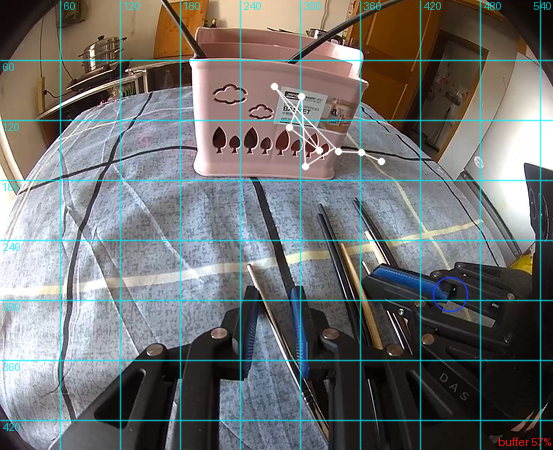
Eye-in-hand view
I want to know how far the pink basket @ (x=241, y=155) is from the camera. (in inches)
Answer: 7.2 in.
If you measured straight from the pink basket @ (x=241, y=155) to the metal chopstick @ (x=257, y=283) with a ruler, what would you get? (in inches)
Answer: 4.6 in.
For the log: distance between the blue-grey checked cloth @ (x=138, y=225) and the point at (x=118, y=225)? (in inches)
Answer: 0.7 in.
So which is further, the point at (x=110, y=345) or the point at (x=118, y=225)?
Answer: The point at (x=118, y=225).
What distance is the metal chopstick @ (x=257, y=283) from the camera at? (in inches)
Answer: 5.1 in.
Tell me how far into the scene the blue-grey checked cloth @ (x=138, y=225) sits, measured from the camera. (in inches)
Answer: 5.4 in.
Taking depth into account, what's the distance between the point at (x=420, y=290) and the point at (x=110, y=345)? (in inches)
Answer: 7.6 in.
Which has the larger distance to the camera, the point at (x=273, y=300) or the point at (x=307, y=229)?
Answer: The point at (x=307, y=229).
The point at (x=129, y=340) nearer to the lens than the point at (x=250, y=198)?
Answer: Yes.
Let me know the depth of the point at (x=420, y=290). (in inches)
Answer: 4.2 in.
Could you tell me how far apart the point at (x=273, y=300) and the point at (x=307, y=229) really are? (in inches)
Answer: 2.5 in.
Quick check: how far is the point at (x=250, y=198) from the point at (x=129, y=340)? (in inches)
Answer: 5.5 in.
